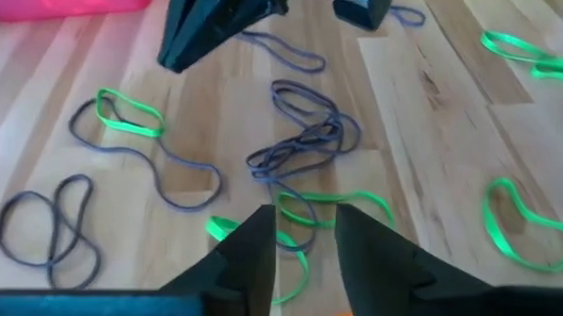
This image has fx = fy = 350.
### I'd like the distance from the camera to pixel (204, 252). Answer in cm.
The camera is 21.2 centimeters from pixel (204, 252).

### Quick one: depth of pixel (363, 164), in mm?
Roughly 251 millimeters from the viewpoint.

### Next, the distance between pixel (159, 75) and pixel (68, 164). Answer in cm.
Estimated: 11.1 centimeters.

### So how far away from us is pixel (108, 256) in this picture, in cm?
That's 21.0 centimeters.

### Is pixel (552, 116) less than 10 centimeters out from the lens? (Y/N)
N

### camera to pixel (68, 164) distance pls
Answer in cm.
Approximately 25.3 centimeters.

